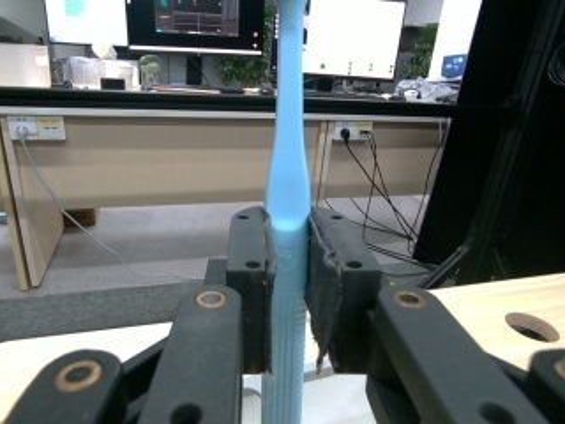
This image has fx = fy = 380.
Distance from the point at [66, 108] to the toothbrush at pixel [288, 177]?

~0.90 metres

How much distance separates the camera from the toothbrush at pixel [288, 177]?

~0.10 metres

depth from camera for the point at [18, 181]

~1.19 metres

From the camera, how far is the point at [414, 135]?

~1.62 metres

